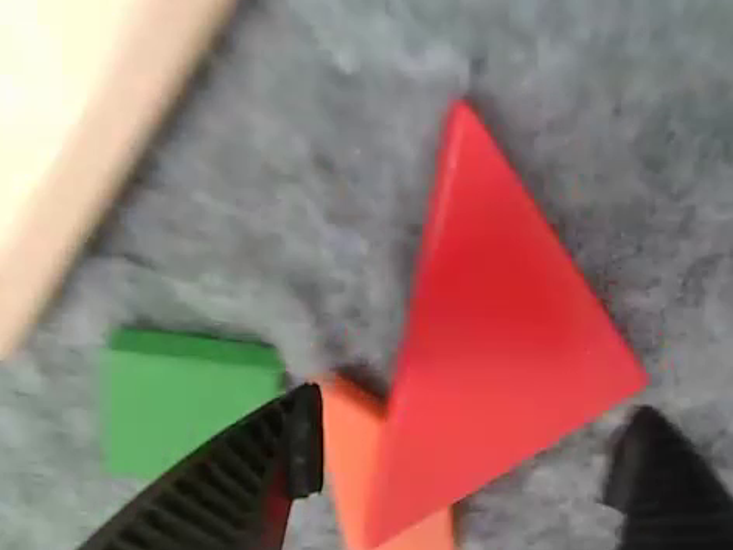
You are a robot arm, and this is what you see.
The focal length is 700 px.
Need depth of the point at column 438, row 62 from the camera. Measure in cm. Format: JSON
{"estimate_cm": 11.3}
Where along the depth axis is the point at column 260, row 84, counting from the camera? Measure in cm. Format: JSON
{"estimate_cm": 11.8}
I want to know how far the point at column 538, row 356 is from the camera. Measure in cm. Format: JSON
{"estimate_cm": 12.9}
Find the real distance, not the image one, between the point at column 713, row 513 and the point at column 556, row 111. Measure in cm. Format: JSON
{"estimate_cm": 6.5}
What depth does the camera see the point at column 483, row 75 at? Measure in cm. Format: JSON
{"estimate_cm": 11.3}
